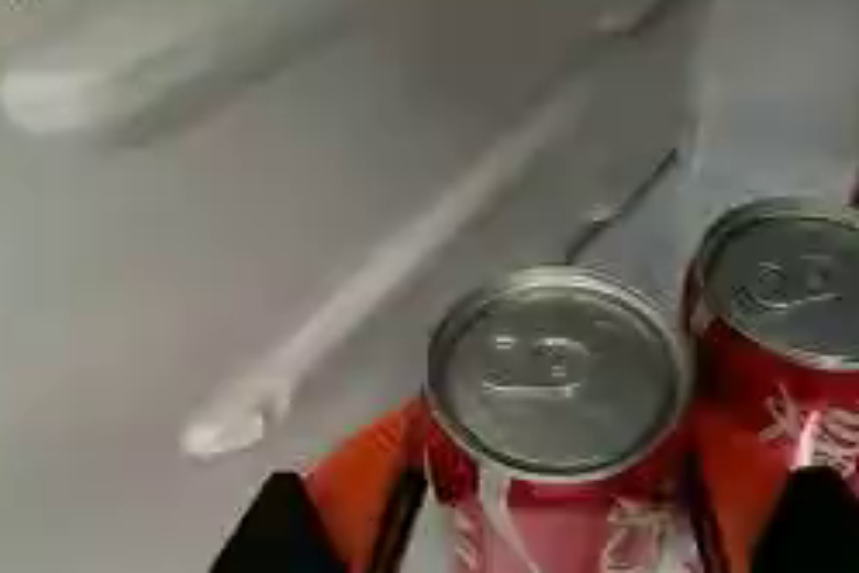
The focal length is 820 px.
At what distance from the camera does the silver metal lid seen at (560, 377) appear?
Looks like 6 in.
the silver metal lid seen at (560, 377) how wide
About 2 in.
